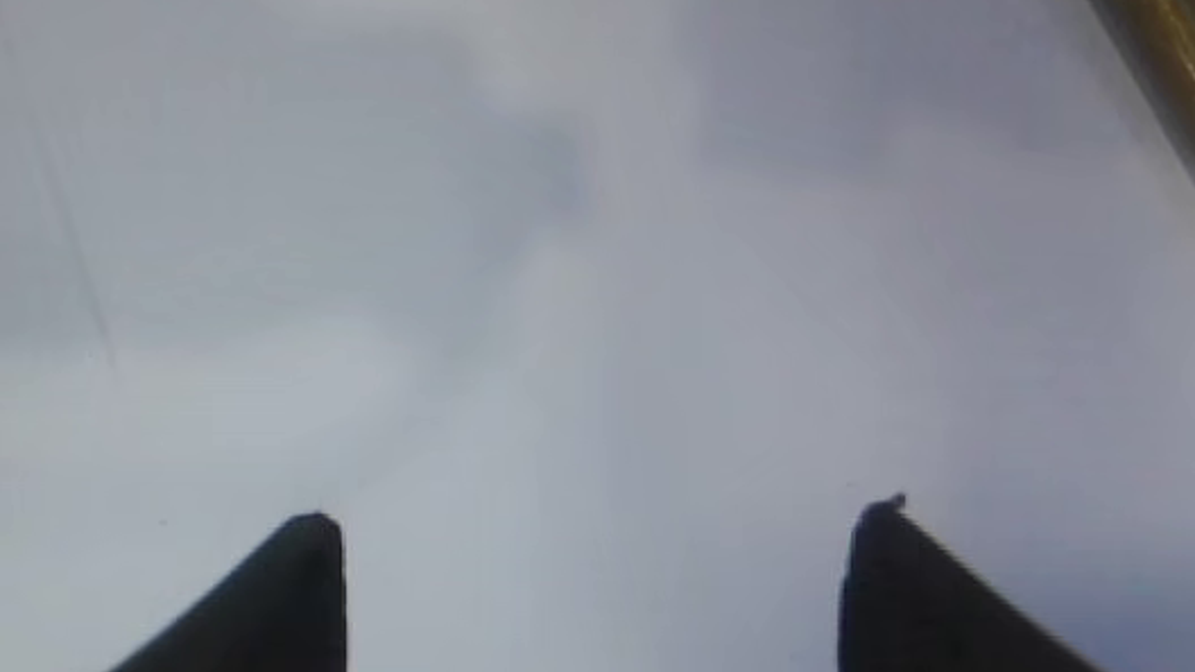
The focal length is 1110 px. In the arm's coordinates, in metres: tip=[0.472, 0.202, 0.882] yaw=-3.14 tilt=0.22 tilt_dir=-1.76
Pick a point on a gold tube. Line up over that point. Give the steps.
Gold tube: at (1180, 59)
Where the gripper would land: (564, 365)
Error right in the image ≈ 0.120 m
Error up in the image ≈ 0.064 m
Image right, in the arm's axes = (cos(yaw), sin(yaw)) = (cos(-3.14), sin(-3.14)) = (-1.000, -0.002)
Image up, in the arm's axes = (-sin(yaw), cos(yaw)) = (0.002, -1.000)
Move = error right × image right + error up × image up = 0.120 × (-1.000, -0.002) + 0.064 × (0.002, -1.000) = (-0.120, -0.064) m
Goal = tip + move = (0.472, 0.202) + (-0.120, -0.064) = (0.352, 0.138) m
Length of the move = √((-0.120)² + (-0.064)²) = 0.136 m
Lined up to begin with (within 0.02 m)? 0.136 ≥ 0.02, so no
